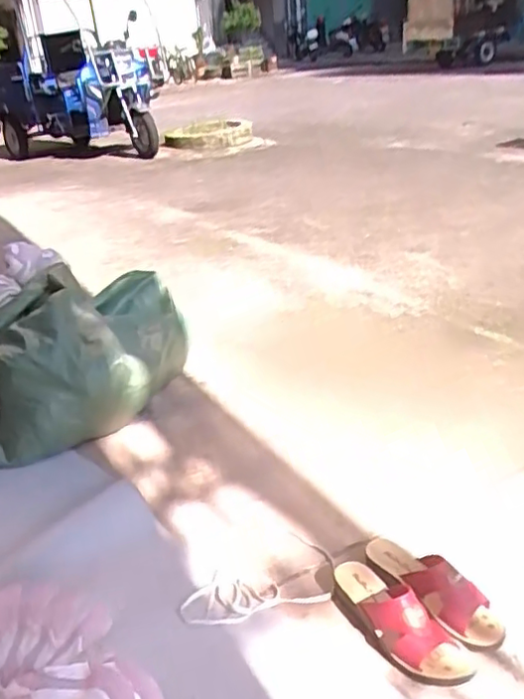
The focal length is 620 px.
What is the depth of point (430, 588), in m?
0.900
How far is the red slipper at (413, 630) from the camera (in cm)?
89.2
